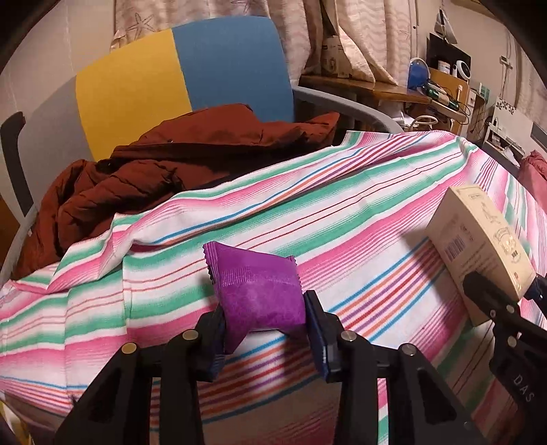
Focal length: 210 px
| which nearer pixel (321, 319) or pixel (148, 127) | pixel (321, 319) |
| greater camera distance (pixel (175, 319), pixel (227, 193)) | pixel (227, 193) |
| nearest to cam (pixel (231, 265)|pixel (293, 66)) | pixel (231, 265) |
